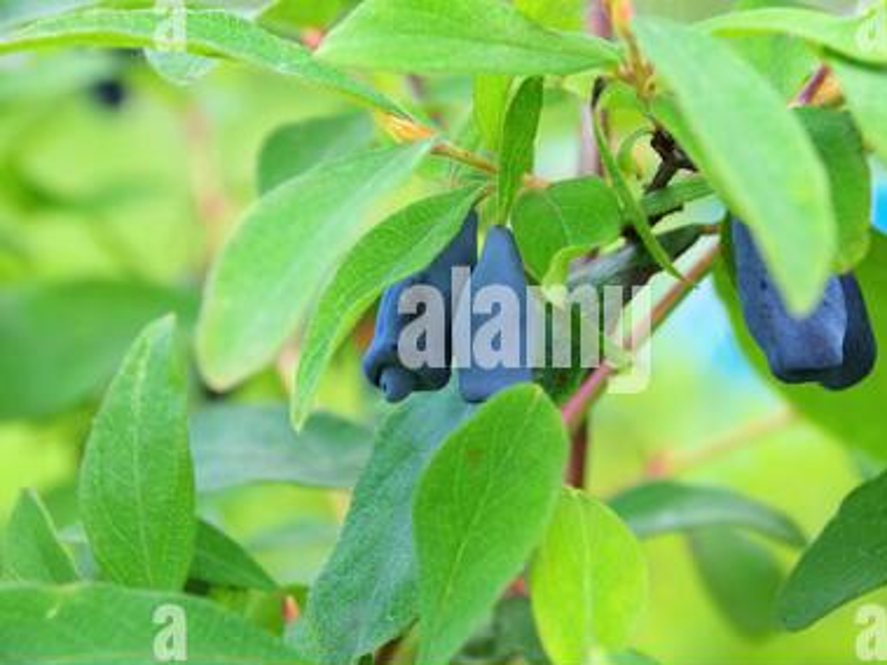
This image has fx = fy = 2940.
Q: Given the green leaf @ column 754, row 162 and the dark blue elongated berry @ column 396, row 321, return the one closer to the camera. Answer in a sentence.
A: The green leaf is closer.
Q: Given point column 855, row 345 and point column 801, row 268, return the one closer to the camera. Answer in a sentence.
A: Point column 801, row 268 is closer.
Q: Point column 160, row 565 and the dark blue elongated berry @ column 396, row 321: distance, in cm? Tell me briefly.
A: approx 4.3 centimetres
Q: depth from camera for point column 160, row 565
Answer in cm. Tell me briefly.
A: About 36.2 centimetres.
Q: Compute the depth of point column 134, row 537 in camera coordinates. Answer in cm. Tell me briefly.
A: 36.4 centimetres, roughly.
